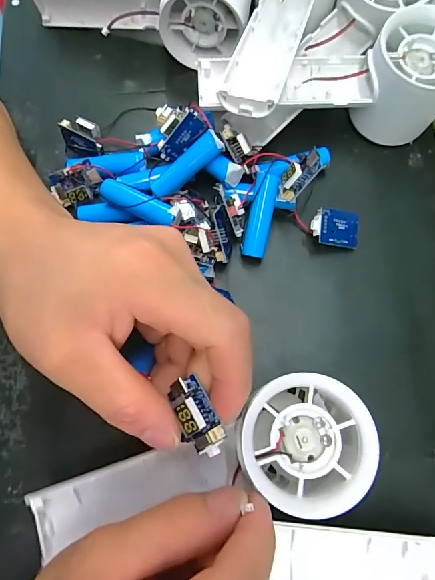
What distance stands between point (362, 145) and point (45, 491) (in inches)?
10.88

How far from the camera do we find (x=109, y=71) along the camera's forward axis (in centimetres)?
28.2

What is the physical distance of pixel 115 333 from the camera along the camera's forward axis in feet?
0.461

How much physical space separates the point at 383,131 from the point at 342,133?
25 mm

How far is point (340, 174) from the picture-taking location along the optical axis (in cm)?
25.6

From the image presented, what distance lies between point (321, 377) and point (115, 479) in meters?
0.107

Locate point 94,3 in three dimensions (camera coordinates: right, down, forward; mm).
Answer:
(-87, -203, 268)

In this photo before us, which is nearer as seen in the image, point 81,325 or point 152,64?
point 81,325

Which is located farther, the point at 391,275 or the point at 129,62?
the point at 129,62

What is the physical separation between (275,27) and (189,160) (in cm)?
11.0

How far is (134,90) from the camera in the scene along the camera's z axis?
0.275 m

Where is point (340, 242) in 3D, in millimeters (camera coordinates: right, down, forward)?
(75, -29, 231)

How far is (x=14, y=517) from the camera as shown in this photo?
0.200 m

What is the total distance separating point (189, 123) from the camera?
0.710ft

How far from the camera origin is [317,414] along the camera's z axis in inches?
6.70

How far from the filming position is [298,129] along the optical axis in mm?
259

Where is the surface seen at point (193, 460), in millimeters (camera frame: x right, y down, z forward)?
(-12, 83, 184)

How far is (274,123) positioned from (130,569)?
9.64 inches

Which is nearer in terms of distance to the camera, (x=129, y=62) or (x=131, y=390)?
(x=131, y=390)

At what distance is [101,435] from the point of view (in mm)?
216

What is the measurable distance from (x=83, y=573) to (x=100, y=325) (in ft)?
0.278

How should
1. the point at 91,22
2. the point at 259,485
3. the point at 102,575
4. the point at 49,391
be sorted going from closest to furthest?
1. the point at 102,575
2. the point at 259,485
3. the point at 49,391
4. the point at 91,22

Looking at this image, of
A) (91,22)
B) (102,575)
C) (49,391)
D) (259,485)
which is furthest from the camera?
(91,22)
